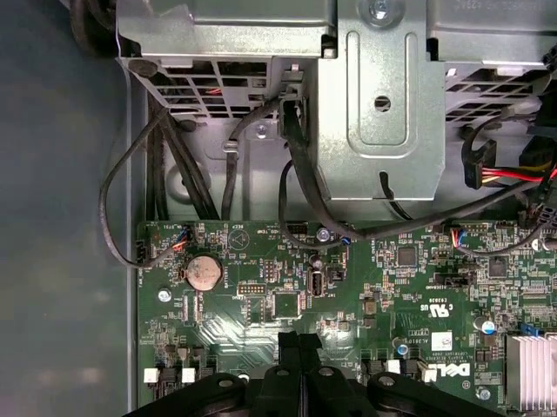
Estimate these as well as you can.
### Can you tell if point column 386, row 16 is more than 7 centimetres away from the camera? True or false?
true

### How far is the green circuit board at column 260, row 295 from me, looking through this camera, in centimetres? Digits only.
20.6

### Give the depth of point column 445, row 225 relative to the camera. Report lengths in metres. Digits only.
0.199

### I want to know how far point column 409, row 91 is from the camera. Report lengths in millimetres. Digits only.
127

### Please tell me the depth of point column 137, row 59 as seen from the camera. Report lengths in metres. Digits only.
0.128

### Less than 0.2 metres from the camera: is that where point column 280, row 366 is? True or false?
true

